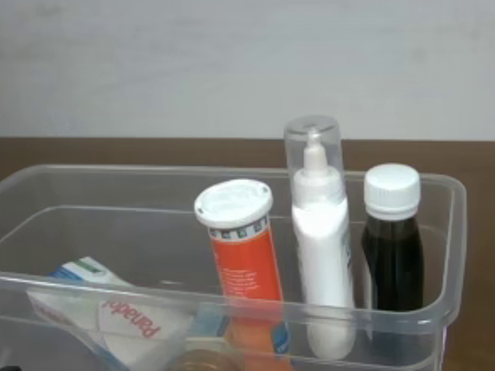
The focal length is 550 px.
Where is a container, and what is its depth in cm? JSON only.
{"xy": [64, 214], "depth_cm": 42.0}
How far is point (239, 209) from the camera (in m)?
0.234
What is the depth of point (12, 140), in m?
0.787
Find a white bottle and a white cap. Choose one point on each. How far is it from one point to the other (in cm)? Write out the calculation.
White bottle: at (321, 205), depth ≈ 30.0 cm
White cap: at (391, 180), depth ≈ 29.0 cm
Gap in the image plane ≈ 3.9 cm
Depth gap = 30.0 - 29.0 = 1.0 cm
Distance = √(gap in the image plane² + depth gap²) = √(3.9² + 1.0²) = 4.0 cm
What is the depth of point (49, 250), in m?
0.417
